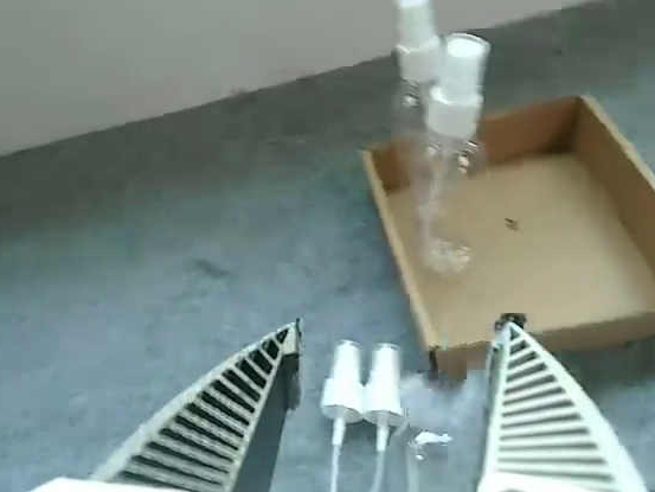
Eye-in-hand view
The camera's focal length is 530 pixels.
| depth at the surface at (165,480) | 8 centimeters |
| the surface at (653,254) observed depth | 31 centimeters |
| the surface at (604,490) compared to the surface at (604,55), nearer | The surface at (604,490) |
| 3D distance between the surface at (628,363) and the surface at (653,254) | 7 centimeters |
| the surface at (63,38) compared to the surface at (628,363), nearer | The surface at (628,363) |
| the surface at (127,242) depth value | 40 centimeters |
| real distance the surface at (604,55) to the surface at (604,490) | 44 centimeters |
